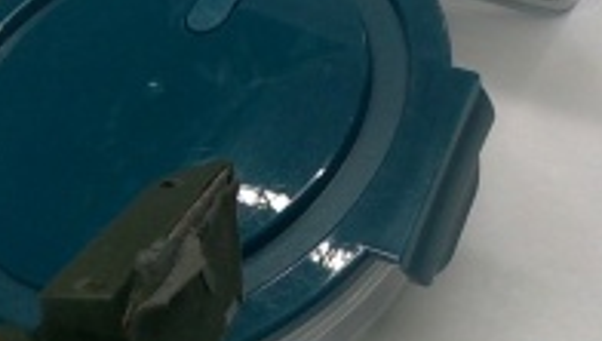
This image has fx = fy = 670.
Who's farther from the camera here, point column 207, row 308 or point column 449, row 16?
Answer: Point column 449, row 16
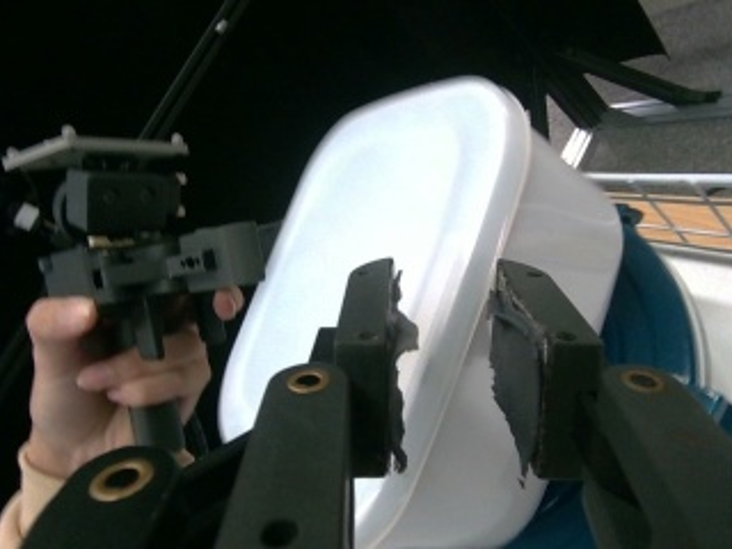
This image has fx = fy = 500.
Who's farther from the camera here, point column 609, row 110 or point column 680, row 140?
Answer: Point column 609, row 110
